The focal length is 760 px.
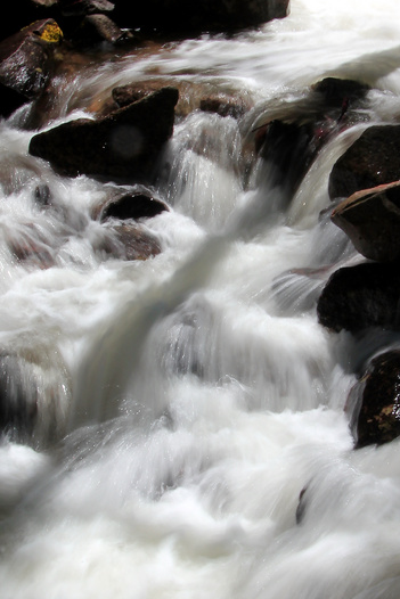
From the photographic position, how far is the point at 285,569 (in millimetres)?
3201

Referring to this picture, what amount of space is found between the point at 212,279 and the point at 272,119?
5.38 feet

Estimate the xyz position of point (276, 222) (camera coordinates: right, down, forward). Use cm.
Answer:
(56, -56, 551)

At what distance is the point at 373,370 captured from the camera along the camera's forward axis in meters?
4.00

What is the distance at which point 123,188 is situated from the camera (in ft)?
19.6

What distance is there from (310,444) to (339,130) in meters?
2.77

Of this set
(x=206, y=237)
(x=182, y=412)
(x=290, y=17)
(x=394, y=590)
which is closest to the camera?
(x=394, y=590)

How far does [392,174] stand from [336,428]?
1.69m

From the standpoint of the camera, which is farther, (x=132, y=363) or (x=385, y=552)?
(x=132, y=363)

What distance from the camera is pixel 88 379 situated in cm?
449

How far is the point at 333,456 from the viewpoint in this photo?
12.3 ft

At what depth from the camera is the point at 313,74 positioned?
21.7 feet

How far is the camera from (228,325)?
4644 millimetres

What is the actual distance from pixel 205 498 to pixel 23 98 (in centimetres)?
469

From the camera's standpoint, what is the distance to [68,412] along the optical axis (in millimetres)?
4348

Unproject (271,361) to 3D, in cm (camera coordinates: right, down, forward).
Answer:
(42, 36, 439)

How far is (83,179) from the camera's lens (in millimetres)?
6057

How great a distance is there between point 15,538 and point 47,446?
64cm

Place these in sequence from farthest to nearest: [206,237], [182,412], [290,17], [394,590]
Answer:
[290,17] → [206,237] → [182,412] → [394,590]

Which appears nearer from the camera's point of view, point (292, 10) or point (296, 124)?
point (296, 124)

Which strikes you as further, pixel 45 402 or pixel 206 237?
pixel 206 237

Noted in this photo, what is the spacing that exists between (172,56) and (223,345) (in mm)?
3951

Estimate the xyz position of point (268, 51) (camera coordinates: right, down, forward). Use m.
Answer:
(0.67, -2.41, 7.33)
